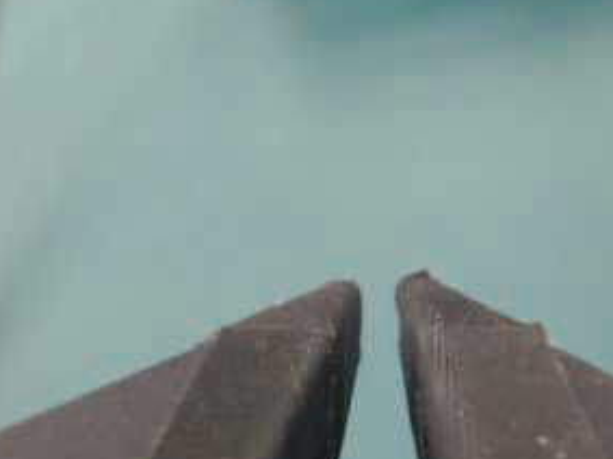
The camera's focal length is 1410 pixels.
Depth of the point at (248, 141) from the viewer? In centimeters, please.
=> 34.7 cm.
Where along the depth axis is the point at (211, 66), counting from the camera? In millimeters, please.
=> 364 mm.
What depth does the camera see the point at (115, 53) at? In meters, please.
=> 0.368 m.
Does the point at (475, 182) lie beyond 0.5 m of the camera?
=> No.
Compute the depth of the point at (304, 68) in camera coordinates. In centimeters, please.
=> 36.2 cm.
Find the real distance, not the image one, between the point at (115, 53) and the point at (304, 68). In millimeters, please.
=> 49 mm.
